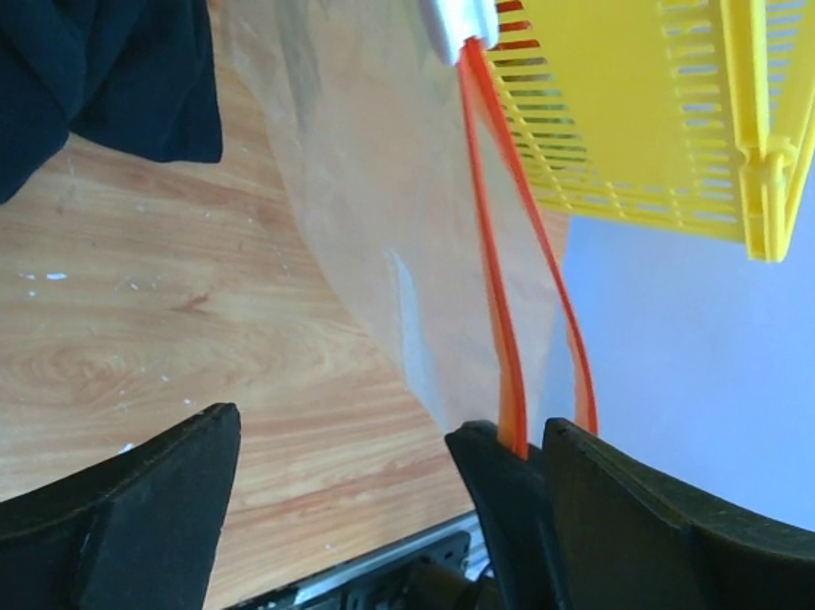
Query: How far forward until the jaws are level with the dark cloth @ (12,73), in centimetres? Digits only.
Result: 9.8
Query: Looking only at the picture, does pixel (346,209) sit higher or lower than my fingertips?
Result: Higher.
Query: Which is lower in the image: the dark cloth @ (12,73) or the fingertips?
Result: The fingertips.
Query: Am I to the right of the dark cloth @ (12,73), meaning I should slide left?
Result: Yep.
